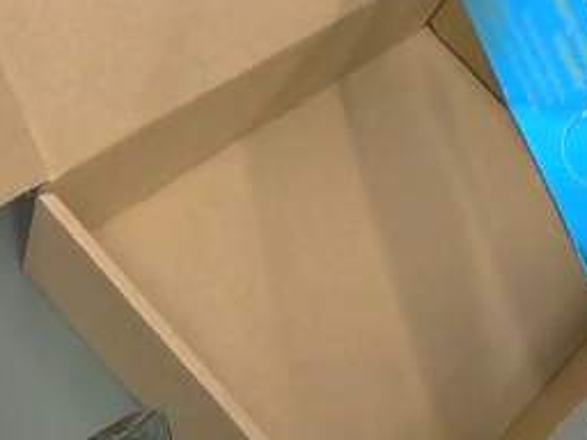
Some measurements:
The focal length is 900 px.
<question>From where this photo was taken, how far away is point (494,131)? A rough figure will do. Reply in plain English.</question>
<answer>47 centimeters, roughly.</answer>
<question>How far off is point (338,127) from whoever took this picture? A rough figure will do. Reply in plain English.</question>
<answer>The depth is 43 centimeters.</answer>
<question>How far back from the lens is point (235,193)? A rough figure will do. Reply in plain English.</question>
<answer>About 40 centimeters.</answer>
